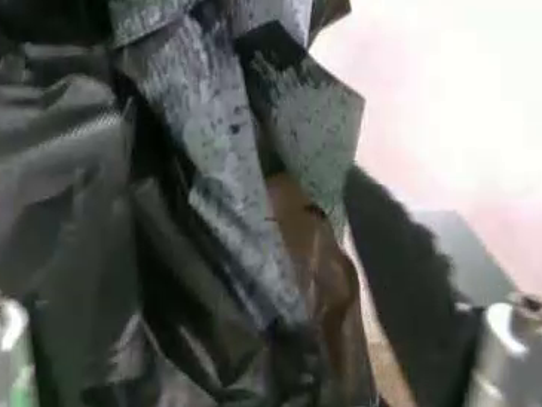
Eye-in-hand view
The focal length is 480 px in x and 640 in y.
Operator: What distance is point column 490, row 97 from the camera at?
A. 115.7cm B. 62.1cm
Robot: B
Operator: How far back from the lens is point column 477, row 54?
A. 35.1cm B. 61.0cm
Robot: B
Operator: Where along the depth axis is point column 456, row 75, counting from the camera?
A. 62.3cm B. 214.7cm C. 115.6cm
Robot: A
